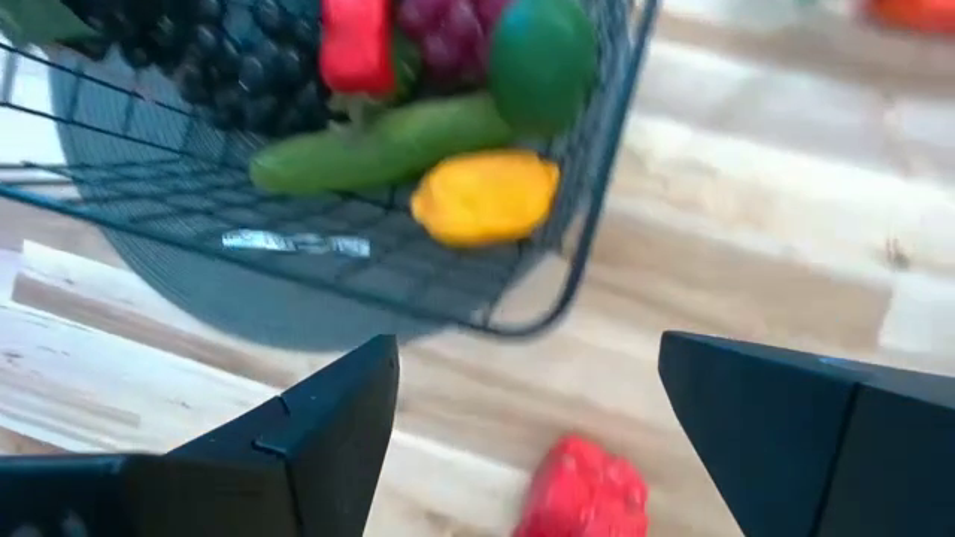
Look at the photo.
Question: If you faced the camera, which of your ears, right or left, would be nearer to the basket seen at (160, 187)?
Answer: right

Question: Want the basket seen at (160, 187) closer to the image centre? Push it from which side, right or left?
Answer: left

Question: Picture a shutter sliding down over the image from the top. Which gets covered first: the red pepper seen at (355, 66) or the green cucumber seen at (346, 161)?
Answer: the red pepper

Question: With y measured upward from the image's bottom edge, is the y of the red pepper seen at (355, 66) greater than the y of the green cucumber seen at (346, 161)?
Answer: yes

